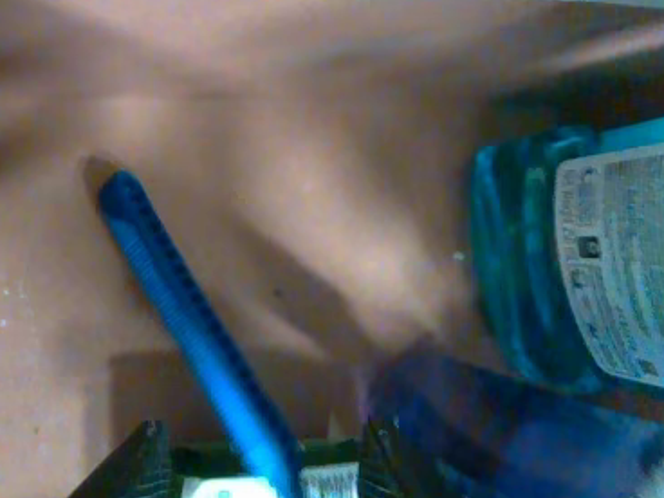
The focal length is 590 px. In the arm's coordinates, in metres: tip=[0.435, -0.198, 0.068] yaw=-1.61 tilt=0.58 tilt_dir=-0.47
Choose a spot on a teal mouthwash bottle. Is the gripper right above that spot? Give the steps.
Teal mouthwash bottle: pixel (659, 230)
Going straight down, the gripper lands at: (195, 374)
Offset right in the image ~ 0.090 m
Offset up in the image ~ 0.040 m
Image right, in the arm's axes = (cos(yaw), sin(yaw)) = (cos(-1.61), sin(-1.61)) = (-0.039, -0.999)
Image up, in the arm's axes = (-sin(yaw), cos(yaw)) = (0.999, -0.039)
Move = offset right * image right + offset up * image up = 0.090 * (-0.039, -0.999) + 0.040 * (0.999, -0.039) = (0.036, -0.091) m
New position = tip + move = (0.435, -0.198) + (0.036, -0.091) = (0.471, -0.289) m
Distance to move = sqrt(0.036**2 + (-0.091)**2) = 0.098 m
Lined up (within 0.02 m)? 0.098 >= 0.02, so no
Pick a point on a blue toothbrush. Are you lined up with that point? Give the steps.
Blue toothbrush: pixel (134, 215)
Going straight down, the gripper lands at: (195, 374)
Offset right in the image ~ -0.019 m
Offset up in the image ~ 0.044 m
Image right, in the arm's axes = (cos(yaw), sin(yaw)) = (cos(-1.61), sin(-1.61)) = (-0.039, -0.999)
Image up, in the arm's axes = (-sin(yaw), cos(yaw)) = (0.999, -0.039)
Move = offset right * image right + offset up * image up = -0.019 * (-0.039, -0.999) + 0.044 * (0.999, -0.039) = (0.045, 0.017) m
New position = tip + move = (0.435, -0.198) + (0.045, 0.017) = (0.480, -0.181) m
Distance to move = sqrt(0.045**2 + 0.017**2) = 0.048 m
Lined up (within 0.02 m)? 0.048 >= 0.02, so no
